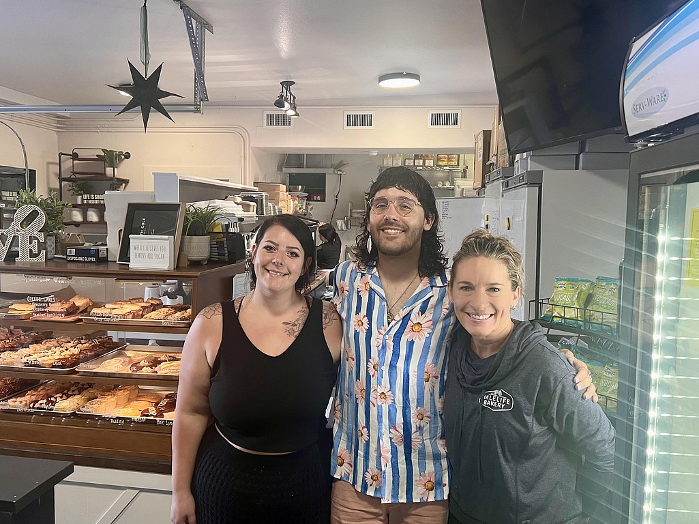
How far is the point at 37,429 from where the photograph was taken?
283cm

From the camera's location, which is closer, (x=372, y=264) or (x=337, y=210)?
(x=372, y=264)

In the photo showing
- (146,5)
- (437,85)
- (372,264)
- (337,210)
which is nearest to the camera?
(372,264)

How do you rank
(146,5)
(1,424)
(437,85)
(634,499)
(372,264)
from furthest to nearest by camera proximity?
(437,85) → (146,5) → (1,424) → (372,264) → (634,499)

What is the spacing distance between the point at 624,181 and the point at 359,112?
14.4ft

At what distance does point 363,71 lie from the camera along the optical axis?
194 inches

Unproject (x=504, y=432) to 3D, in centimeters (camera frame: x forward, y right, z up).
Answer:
(128, 37, -41)

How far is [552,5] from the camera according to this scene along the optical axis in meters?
1.96

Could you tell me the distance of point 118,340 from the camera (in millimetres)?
3375

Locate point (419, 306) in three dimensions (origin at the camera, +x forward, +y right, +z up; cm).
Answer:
(151, 20, -13)

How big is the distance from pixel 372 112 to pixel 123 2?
10.9 feet

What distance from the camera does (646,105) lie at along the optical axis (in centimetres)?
103

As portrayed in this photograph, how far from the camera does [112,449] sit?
2806mm

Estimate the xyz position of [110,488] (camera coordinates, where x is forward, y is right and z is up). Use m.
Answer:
(2.77, -1.26, -1.19)

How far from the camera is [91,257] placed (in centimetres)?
304

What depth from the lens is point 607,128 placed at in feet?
6.24

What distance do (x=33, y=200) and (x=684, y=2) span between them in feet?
10.8

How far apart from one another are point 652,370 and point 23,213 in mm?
3159

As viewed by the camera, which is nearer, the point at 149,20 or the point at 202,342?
the point at 202,342

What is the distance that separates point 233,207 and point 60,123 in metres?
4.31

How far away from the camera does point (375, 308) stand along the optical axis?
1.54 m

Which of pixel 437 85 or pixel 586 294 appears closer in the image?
pixel 586 294

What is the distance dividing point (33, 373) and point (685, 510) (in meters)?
2.98
